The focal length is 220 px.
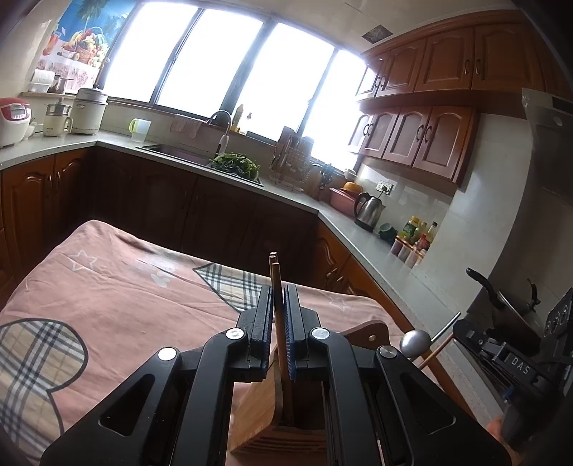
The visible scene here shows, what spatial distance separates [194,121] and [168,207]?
0.75 m

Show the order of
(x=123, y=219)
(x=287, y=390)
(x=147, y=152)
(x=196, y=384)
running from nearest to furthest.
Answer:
(x=196, y=384)
(x=287, y=390)
(x=147, y=152)
(x=123, y=219)

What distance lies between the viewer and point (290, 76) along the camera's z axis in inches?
61.91

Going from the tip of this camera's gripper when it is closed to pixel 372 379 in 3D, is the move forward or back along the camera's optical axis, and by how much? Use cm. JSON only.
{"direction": "back", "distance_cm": 6.9}

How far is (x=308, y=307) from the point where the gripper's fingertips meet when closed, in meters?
0.36

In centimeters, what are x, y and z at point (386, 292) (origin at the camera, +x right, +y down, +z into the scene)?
(35.4, 18.2, 62.4)

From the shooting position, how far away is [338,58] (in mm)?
1530

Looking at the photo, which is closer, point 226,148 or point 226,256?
point 226,256

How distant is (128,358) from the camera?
0.630 feet

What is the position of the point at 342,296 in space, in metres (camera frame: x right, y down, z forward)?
(0.175, 0.163, 0.549)

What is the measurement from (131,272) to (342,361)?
0.38 metres

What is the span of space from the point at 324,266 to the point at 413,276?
17.09 inches

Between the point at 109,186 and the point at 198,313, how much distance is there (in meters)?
1.16

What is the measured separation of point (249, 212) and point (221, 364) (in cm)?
118.1

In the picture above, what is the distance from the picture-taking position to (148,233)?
1167 mm

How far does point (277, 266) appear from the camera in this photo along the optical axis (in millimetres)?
132

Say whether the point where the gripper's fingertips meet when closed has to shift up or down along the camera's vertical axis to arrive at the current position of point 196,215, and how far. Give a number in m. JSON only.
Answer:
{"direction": "up", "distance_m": 0.144}

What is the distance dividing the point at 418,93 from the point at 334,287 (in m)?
1.13

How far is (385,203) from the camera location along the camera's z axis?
1.49 metres

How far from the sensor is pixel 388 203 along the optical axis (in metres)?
1.46

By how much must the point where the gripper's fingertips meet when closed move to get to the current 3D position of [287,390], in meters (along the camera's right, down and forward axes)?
(0.009, 0.079, 0.002)

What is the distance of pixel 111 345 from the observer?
0.634 feet

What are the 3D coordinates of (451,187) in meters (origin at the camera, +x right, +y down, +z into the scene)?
(0.850, -0.231, 0.802)

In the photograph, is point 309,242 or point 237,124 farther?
point 237,124

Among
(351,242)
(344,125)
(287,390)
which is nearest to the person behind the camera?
(287,390)

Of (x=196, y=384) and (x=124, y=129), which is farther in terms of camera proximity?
(x=124, y=129)

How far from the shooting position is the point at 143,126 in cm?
119.5
